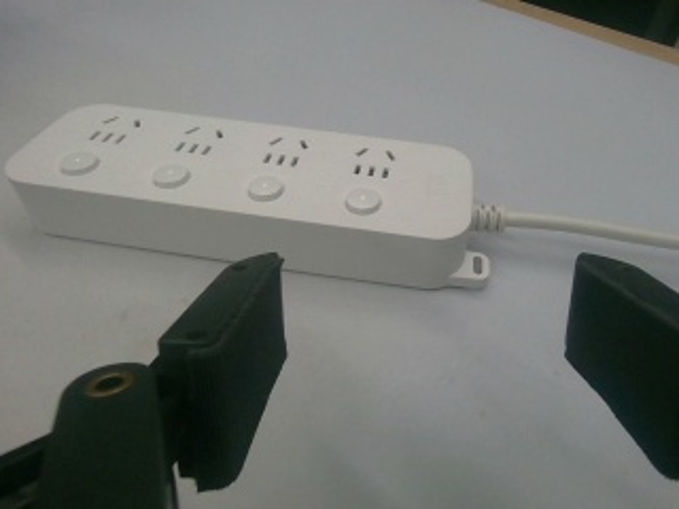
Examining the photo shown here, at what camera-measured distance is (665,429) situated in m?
0.07

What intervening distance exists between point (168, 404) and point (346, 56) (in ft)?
1.15

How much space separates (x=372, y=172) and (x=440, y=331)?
7.8 cm

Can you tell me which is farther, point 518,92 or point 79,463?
point 518,92

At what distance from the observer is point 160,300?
0.20 meters

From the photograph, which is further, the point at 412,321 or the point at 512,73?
the point at 512,73

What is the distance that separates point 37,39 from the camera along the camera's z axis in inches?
14.90

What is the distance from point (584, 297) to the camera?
0.293 ft

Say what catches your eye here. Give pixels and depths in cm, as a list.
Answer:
- strip [245, 191]: 20.0 cm

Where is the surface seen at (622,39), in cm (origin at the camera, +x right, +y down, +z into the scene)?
(26.9, -20.5, 41.5)

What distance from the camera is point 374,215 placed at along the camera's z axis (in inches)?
7.44

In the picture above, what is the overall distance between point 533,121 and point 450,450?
0.781 ft

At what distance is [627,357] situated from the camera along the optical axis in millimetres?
78

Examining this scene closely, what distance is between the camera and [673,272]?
21.0cm

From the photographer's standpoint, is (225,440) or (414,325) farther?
(414,325)

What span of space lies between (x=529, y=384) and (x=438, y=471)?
0.165 feet

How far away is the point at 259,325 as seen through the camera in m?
0.08

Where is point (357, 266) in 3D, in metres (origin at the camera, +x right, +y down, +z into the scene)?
(0.008, 0.005, 0.199)
